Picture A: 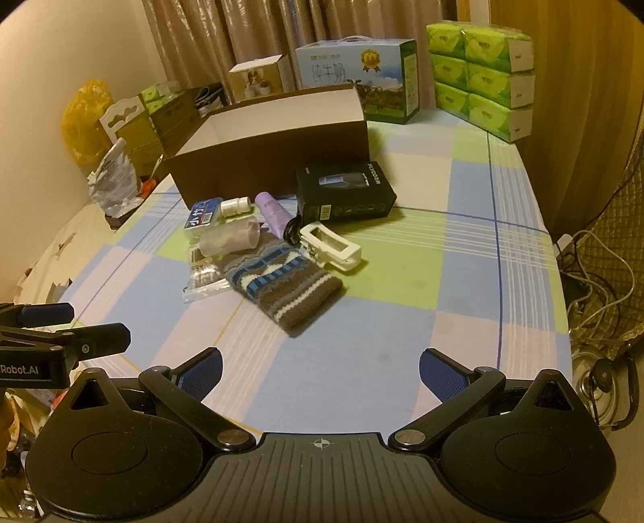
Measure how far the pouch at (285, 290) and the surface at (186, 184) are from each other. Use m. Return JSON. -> {"answer_m": 0.299}
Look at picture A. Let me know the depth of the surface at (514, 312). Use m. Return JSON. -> {"answer_m": 0.278}
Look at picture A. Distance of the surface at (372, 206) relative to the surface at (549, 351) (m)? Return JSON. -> {"answer_m": 0.284}
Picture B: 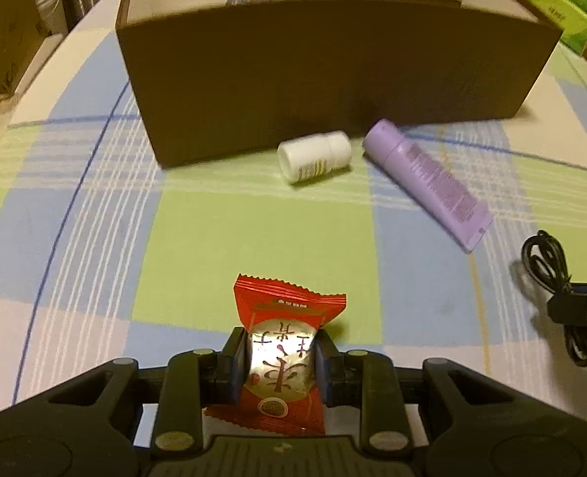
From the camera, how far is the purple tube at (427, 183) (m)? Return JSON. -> {"answer_m": 0.237}
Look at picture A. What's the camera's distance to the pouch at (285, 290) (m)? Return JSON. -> {"answer_m": 0.323}
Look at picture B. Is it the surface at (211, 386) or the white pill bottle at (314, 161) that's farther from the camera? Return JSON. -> {"answer": "white pill bottle at (314, 161)"}
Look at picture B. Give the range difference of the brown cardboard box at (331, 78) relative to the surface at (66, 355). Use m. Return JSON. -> {"answer_m": 0.040}
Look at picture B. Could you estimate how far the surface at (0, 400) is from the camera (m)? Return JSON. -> {"answer_m": 0.157}
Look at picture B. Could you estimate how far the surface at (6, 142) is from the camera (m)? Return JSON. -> {"answer_m": 0.261}
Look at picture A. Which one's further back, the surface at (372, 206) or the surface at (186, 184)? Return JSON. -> {"answer": "surface at (186, 184)"}
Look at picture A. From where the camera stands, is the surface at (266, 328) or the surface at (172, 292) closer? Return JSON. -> {"answer": "surface at (266, 328)"}
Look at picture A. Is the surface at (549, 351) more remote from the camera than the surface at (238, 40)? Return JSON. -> {"answer": false}
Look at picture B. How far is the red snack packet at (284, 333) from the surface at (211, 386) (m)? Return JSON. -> {"answer_m": 0.046}
